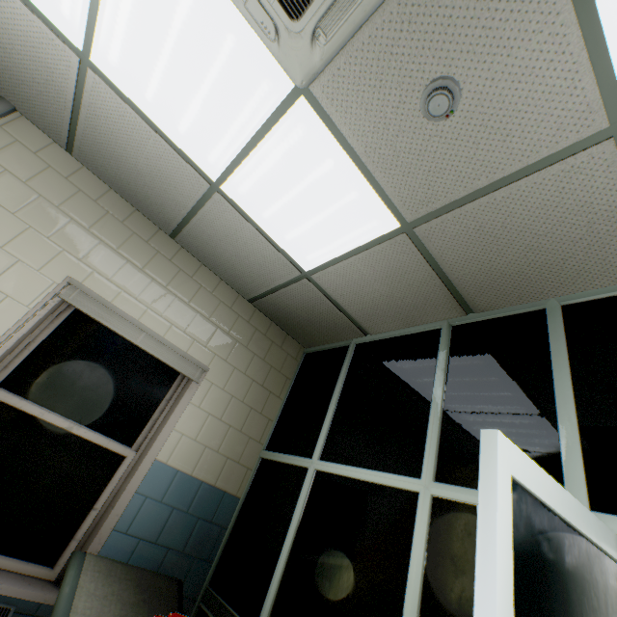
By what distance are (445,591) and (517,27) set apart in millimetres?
2453

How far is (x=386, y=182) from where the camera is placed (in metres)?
1.81

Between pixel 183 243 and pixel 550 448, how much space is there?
3.13m

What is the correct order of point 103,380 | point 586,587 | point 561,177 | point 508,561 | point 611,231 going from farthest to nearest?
point 103,380
point 611,231
point 561,177
point 586,587
point 508,561

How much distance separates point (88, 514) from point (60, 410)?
0.79 metres

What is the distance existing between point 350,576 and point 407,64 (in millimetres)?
2717

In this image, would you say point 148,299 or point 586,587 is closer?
point 586,587

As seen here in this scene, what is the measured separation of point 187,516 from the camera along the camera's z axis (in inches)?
101

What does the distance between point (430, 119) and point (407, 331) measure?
174 centimetres

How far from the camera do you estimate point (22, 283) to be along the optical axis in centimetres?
222

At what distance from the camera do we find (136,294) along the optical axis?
8.86ft

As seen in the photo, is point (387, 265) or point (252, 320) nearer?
point (387, 265)

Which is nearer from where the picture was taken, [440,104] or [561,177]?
[440,104]

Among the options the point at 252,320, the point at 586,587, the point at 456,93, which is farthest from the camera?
the point at 252,320

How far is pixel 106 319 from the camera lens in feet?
8.05

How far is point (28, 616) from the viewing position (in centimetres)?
188

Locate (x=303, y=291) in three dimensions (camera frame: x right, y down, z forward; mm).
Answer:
(-50, -160, 2922)

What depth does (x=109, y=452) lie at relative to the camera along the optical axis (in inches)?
95.6

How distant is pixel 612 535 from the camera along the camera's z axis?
1176mm

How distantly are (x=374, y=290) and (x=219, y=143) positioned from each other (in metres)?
1.56

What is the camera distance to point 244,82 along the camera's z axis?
166 centimetres

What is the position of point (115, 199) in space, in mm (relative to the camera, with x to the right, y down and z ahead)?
(-1733, -981, 2766)

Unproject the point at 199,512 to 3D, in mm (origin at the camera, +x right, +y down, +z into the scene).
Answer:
(-935, 1743, 2637)
